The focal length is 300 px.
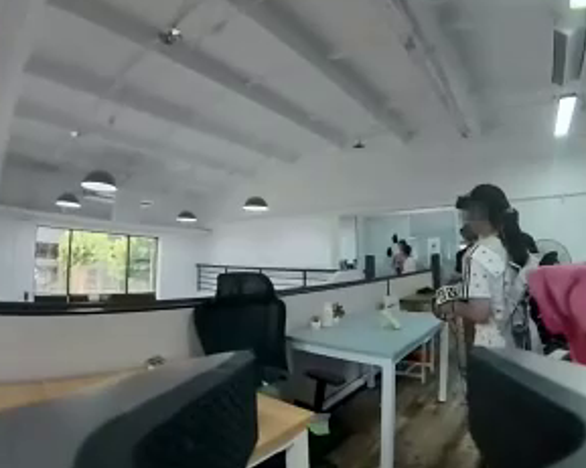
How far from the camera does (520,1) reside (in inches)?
73.17

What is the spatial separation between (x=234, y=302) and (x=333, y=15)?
2.978 metres

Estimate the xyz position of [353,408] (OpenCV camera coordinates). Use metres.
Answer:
(0.458, 1.502, 2.420)

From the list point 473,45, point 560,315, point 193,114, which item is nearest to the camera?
point 560,315

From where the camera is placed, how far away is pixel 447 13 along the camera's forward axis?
233.9 centimetres

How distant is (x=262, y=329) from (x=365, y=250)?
5020 mm

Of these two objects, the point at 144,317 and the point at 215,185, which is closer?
the point at 144,317

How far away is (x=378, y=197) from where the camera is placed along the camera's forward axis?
594.3cm

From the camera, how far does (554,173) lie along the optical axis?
13.168 ft

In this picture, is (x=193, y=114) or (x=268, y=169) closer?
(x=193, y=114)

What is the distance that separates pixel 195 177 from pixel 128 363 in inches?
266.96

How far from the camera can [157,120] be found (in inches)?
207.23

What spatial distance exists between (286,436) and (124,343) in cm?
84.4

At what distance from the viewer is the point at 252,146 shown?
6288 millimetres

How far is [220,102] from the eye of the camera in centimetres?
489.8

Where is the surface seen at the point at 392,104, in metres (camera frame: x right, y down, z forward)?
(1.573, -2.155, 4.566)

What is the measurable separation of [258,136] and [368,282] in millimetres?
4339

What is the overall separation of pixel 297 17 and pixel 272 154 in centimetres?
379.3

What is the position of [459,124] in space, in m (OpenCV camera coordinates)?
(2.740, -1.856, 4.409)

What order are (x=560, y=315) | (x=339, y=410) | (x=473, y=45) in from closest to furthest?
(x=560, y=315) < (x=339, y=410) < (x=473, y=45)

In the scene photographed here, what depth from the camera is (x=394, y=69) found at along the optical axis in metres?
3.590

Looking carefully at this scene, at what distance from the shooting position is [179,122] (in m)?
5.179

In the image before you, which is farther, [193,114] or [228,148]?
[228,148]
